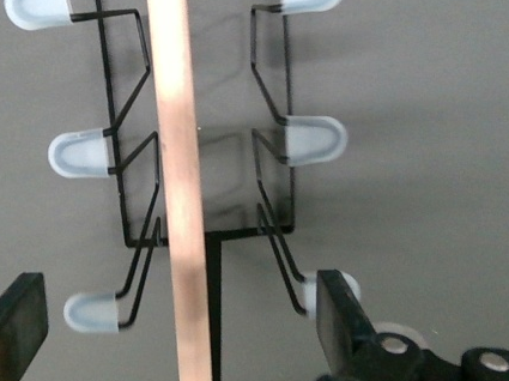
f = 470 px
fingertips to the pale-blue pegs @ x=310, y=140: 8.2cm
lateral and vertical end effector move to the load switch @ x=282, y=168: Not in frame
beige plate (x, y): Not found
